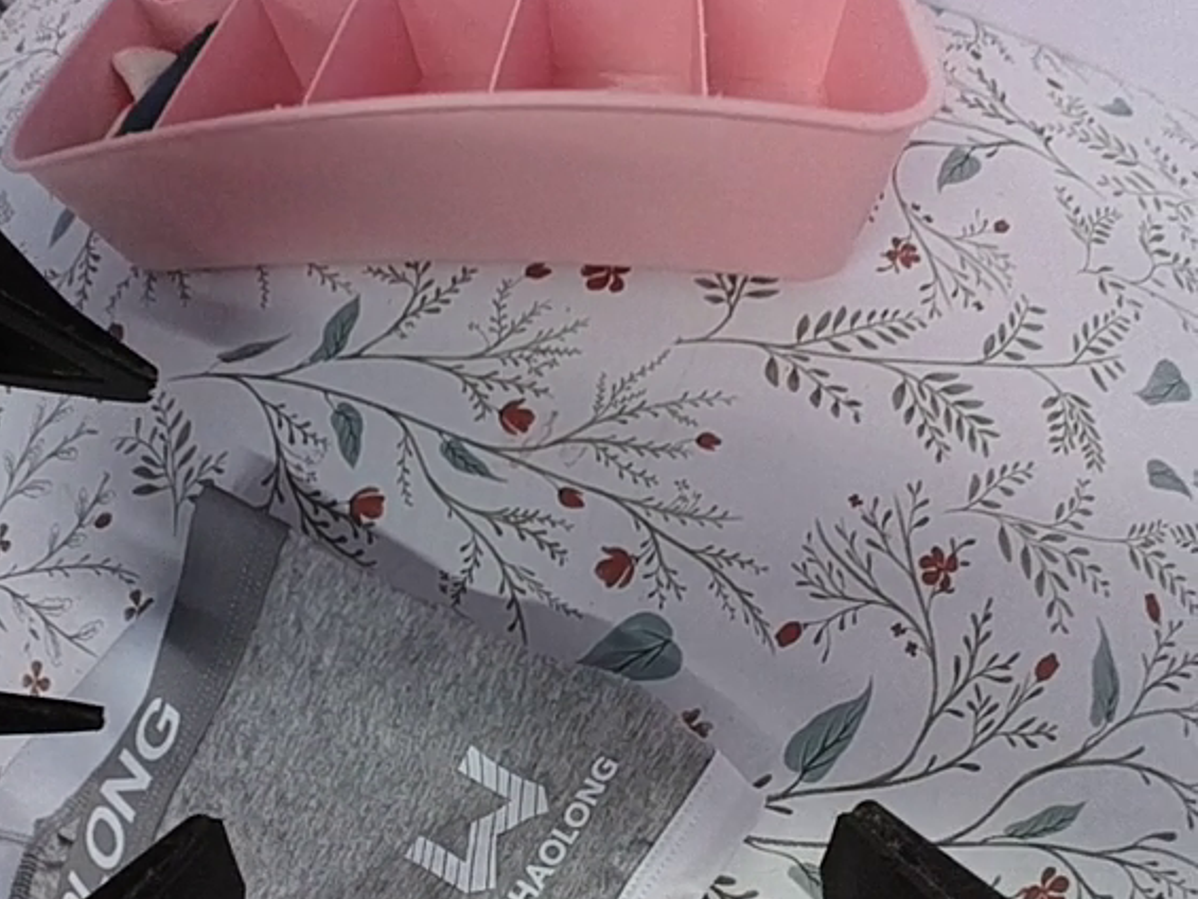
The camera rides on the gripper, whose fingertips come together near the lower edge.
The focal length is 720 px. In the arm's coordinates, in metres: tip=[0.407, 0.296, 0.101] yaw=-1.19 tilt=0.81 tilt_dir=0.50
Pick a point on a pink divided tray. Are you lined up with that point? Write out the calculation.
Pink divided tray: pixel (700, 128)
Where the gripper would land if lowered vertically: (571, 813)
Error right in the picture: about 0.044 m
Error up in the picture: about 0.155 m
Picture right, in the arm's axes = (cos(yaw), sin(yaw)) = (cos(-1.19), sin(-1.19)) = (0.372, -0.928)
Picture up, in the arm's axes = (-sin(yaw), cos(yaw)) = (0.928, 0.372)
Move = error right * picture right + error up * picture up = 0.044 * (0.372, -0.928) + 0.155 * (0.928, 0.372) = (0.160, 0.017) m
Goal = tip + move = (0.407, 0.296) + (0.160, 0.017) = (0.567, 0.313) m
Distance to move = sqrt(0.160^2 + 0.017^2) = 0.161 m
Lined up (within 0.02 m)? 0.161 >= 0.02, so no
